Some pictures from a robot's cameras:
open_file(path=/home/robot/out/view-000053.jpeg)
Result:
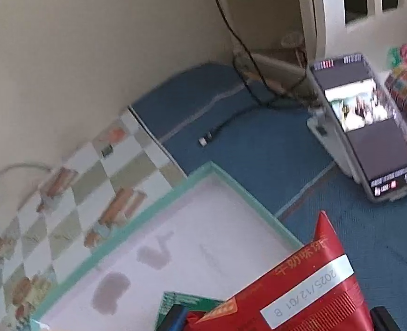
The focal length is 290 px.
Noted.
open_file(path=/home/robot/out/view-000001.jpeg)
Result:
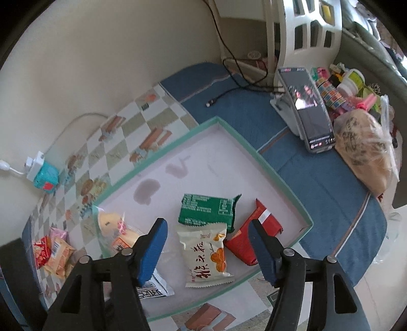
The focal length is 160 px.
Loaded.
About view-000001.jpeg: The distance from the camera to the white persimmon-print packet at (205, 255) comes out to 7.0 in.
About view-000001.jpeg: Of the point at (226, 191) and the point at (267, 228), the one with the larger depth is the point at (226, 191).
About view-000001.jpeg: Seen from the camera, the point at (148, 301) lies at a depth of 7.1 in.
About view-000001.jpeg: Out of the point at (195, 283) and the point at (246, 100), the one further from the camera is the point at (246, 100).
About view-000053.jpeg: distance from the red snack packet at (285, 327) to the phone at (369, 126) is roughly 9.5 in
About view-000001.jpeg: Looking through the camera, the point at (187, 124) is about 12.0 in away.
